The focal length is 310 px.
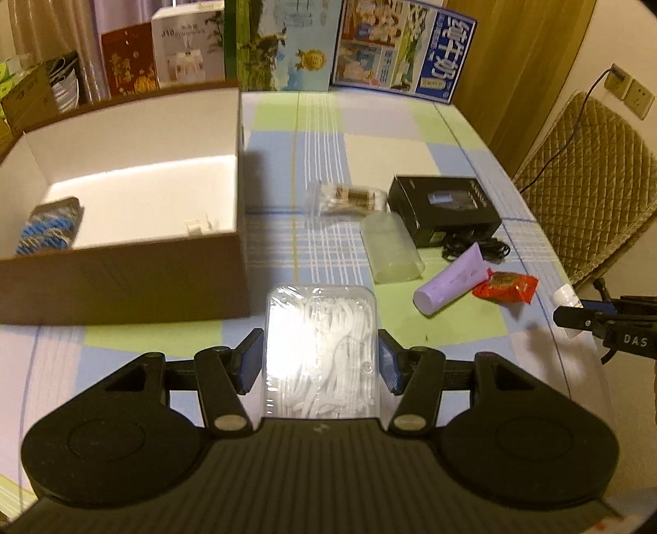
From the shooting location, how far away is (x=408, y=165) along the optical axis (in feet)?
1.406

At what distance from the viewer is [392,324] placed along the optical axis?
27.8 cm

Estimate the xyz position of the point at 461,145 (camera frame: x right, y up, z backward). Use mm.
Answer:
(258, 211, -490)

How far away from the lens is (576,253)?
614 mm

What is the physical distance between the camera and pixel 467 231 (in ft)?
1.068

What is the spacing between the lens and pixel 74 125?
0.901 feet

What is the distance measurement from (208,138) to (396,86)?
0.423 meters

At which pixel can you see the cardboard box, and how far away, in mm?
[123, 270], 177 mm

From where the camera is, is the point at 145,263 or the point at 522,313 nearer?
the point at 145,263

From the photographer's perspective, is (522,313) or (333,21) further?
(333,21)

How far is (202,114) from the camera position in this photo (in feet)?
1.077

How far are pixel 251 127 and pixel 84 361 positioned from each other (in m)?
0.398

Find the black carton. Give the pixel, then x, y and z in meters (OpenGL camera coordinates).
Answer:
(443, 209), at (0.136, 0.057, -0.318)

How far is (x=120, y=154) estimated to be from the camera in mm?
338

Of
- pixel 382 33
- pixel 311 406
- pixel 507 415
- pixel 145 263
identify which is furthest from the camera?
pixel 382 33

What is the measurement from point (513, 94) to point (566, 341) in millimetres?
739

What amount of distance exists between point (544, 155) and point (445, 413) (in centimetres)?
86.7

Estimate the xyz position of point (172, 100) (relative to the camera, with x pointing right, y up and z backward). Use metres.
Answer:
(-0.178, 0.192, -0.300)

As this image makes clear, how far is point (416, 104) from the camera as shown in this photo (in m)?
0.563
